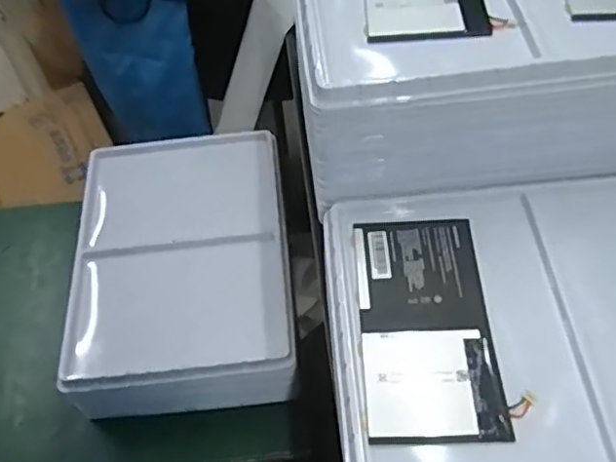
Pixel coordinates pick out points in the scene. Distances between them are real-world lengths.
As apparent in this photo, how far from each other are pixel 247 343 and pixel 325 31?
36.0 centimetres

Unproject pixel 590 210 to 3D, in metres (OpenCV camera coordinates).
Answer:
(0.223, -0.016, 0.491)

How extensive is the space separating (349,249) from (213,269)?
0.259 metres

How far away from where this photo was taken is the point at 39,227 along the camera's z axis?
0.867 m

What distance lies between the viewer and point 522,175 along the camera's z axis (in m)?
0.508

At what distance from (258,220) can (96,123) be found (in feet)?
2.197

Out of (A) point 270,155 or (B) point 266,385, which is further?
(A) point 270,155

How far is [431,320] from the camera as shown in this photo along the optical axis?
44.4 centimetres

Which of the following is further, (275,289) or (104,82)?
(104,82)

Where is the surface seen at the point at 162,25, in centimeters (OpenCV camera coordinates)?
(-22.0, -31.0, 92.2)

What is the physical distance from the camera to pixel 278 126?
0.797 m

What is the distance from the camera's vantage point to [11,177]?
134.8 cm

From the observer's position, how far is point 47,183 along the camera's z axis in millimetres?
1333

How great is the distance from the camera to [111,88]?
1.061m

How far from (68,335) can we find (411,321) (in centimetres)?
40.4

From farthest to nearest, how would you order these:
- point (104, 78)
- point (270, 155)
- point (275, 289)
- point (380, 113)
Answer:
point (104, 78) > point (270, 155) > point (275, 289) > point (380, 113)

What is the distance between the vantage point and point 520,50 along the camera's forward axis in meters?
0.445

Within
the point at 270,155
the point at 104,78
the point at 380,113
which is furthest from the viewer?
the point at 104,78

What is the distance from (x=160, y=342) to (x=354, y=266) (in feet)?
1.043

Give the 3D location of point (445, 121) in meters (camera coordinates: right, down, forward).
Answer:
(0.103, -0.082, 0.461)

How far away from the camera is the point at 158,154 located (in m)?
0.799

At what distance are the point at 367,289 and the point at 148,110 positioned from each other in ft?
2.320

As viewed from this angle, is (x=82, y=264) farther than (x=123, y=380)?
Yes
